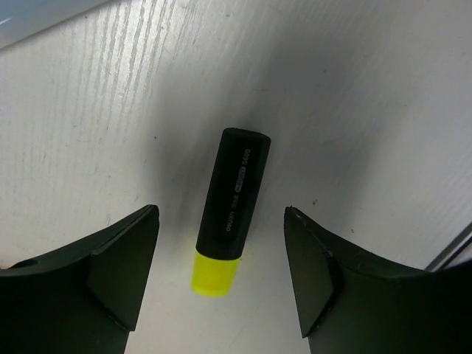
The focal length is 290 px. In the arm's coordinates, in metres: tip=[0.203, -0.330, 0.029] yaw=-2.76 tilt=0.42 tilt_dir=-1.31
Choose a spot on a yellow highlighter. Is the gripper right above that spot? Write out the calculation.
Yellow highlighter: pixel (243, 150)
Going straight down, the gripper lands at: (220, 210)
Gap right in the image: about 0.012 m
Gap up in the image: about 0.032 m
Image right, in the arm's axes = (cos(yaw), sin(yaw)) = (cos(-2.76), sin(-2.76)) = (-0.928, -0.372)
Image up, in the arm's axes = (-sin(yaw), cos(yaw)) = (0.372, -0.928)
Move = gap right * image right + gap up * image up = 0.012 * (-0.928, -0.372) + 0.032 * (0.372, -0.928) = (0.001, -0.034) m
Goal = tip + move = (0.203, -0.330) + (0.001, -0.034) = (0.204, -0.364) m
Length of the move = sqrt(0.001^2 + (-0.034)^2) = 0.034 m
Lined up (within 0.02 m)? 0.034 >= 0.02, so no
